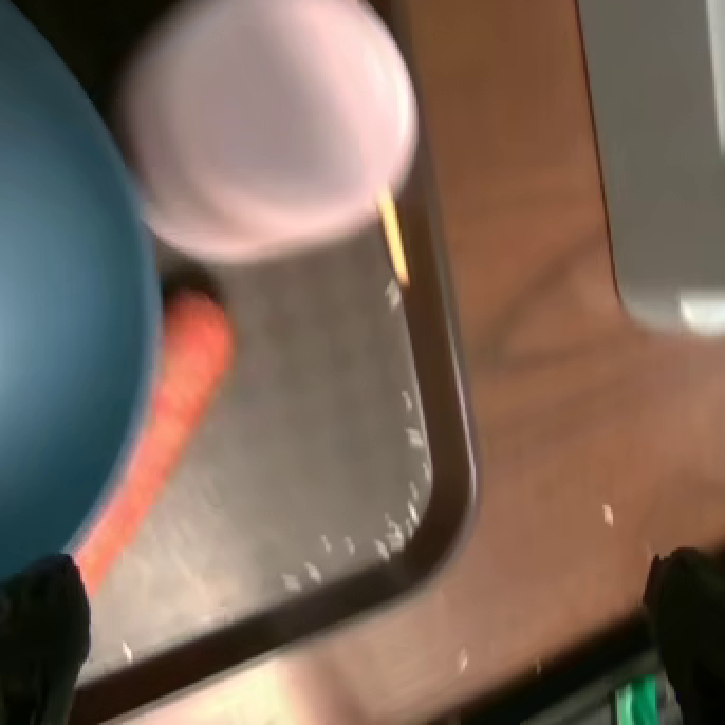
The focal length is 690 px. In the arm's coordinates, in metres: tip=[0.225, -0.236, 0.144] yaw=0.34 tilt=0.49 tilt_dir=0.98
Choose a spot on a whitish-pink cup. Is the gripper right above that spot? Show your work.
Whitish-pink cup: pixel (271, 110)
Where the gripper would land: (196, 387)
Offset right in the image ≈ 0.008 m
Offset up in the image ≈ 0.074 m
Image right, in the arm's axes = (cos(yaw), sin(yaw)) = (cos(0.34), sin(0.34)) = (0.943, 0.333)
Image up, in the arm's axes = (-sin(yaw), cos(yaw)) = (-0.333, 0.943)
Move = offset right · image right + offset up · image up = 0.008 · (0.943, 0.333) + 0.074 · (-0.333, 0.943) = (-0.017, 0.072) m
Goal = tip + move = (0.225, -0.236) + (-0.017, 0.072) = (0.208, -0.164) m
Distance to move = √((-0.017)² + 0.072²) = 0.074 m
Lined up (within 0.02 m)? 0.074 ≥ 0.02, so no
